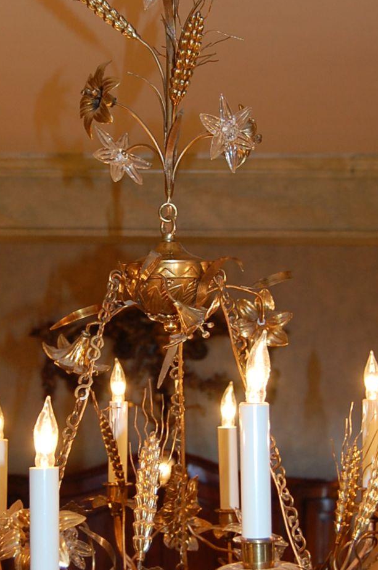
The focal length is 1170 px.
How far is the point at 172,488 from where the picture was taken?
6.22 feet

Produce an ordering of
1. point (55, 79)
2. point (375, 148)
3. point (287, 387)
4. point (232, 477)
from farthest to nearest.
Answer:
point (287, 387) → point (375, 148) → point (55, 79) → point (232, 477)

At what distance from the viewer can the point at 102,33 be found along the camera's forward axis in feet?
7.87

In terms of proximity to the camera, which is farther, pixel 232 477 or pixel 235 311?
pixel 232 477

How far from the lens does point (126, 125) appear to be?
322 cm

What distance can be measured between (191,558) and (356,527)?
4039mm

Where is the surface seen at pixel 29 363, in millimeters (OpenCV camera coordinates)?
(-800, 389, 5848)

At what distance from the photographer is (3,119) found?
10.3ft

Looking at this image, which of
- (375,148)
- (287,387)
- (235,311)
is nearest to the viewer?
(235,311)

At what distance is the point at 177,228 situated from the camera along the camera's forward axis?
3445 mm

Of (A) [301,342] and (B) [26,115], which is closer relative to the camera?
(B) [26,115]

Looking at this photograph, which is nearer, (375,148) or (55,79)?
(55,79)

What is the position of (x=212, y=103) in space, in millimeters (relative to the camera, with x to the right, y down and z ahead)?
(61, -471, 3007)

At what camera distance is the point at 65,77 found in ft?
9.07

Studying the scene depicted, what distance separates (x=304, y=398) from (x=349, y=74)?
3.37m

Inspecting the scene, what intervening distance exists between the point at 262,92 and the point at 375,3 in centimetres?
67

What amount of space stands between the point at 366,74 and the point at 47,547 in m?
1.78

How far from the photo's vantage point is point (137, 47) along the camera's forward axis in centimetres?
254

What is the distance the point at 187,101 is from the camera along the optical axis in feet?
9.80

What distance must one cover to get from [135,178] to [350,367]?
446cm

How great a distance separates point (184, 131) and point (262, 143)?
345 millimetres

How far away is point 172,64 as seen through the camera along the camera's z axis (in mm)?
1478

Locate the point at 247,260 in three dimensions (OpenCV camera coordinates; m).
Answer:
(0.30, -0.13, 5.89)
